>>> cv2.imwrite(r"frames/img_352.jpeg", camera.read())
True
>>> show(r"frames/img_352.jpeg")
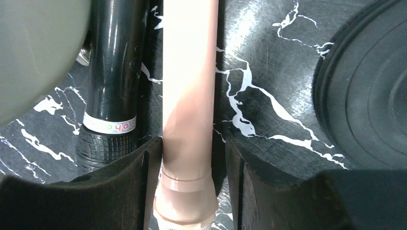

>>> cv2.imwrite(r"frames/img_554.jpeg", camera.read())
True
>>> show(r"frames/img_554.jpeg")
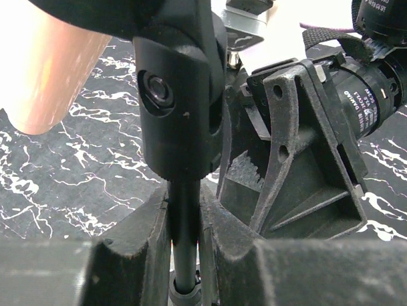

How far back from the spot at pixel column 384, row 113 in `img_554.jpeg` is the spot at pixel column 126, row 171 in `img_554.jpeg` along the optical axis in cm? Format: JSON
{"value_cm": 21.4}
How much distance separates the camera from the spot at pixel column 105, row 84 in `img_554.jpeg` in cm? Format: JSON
{"value_cm": 53.6}
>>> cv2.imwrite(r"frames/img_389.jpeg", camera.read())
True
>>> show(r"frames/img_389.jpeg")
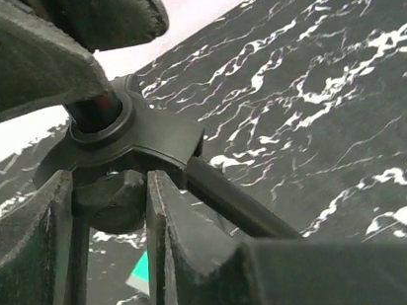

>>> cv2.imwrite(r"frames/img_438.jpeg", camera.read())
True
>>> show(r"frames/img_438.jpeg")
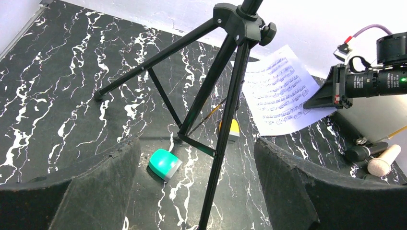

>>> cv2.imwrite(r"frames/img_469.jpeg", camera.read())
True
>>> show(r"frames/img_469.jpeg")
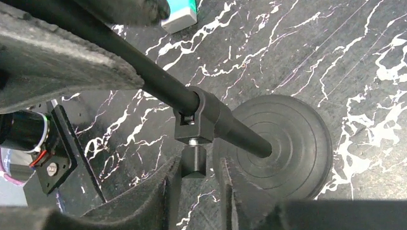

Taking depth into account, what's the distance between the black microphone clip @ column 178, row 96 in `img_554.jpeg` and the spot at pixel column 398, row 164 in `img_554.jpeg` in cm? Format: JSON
{"value_cm": 43.2}
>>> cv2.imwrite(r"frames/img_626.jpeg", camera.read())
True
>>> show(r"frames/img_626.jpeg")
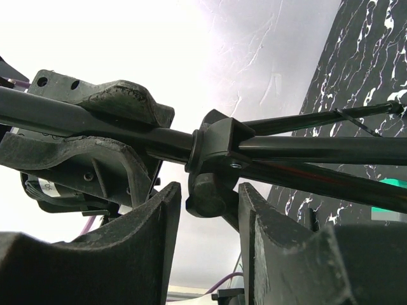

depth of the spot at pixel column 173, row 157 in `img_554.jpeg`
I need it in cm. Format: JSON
{"value_cm": 8.7}
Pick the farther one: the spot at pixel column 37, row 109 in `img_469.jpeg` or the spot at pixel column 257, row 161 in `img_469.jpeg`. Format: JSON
{"value": "spot at pixel column 37, row 109 in `img_469.jpeg`"}
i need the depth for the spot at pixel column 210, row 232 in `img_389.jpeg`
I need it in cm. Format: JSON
{"value_cm": 9.2}
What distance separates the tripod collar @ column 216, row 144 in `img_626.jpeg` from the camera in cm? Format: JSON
{"value_cm": 13.9}
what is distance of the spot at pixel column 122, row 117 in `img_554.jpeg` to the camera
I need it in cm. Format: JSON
{"value_cm": 47.7}
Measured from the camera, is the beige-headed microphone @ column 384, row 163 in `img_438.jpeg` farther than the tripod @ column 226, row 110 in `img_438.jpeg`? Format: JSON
{"value": true}
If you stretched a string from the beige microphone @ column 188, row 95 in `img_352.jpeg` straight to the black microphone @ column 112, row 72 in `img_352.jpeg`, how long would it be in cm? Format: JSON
{"value_cm": 5.1}
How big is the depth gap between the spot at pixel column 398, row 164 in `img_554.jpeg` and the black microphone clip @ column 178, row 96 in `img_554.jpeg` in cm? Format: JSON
{"value_cm": 33.2}
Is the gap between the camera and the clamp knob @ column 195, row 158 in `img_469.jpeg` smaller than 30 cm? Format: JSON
{"value": true}
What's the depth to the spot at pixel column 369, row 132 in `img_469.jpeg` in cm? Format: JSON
{"value_cm": 22.1}
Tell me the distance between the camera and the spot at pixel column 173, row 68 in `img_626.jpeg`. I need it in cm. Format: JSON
{"value_cm": 59.9}
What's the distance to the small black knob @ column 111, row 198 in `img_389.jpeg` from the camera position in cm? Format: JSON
{"value_cm": 13.6}
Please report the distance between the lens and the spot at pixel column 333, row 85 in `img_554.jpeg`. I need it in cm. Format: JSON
{"value_cm": 16.2}
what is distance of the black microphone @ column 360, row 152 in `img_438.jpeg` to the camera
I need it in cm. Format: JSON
{"value_cm": 56.5}
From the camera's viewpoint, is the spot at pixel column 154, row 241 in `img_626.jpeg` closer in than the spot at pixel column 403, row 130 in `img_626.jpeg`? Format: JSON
{"value": true}
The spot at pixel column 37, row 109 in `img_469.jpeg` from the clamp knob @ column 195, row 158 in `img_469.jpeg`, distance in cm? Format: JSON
{"value_cm": 43.0}
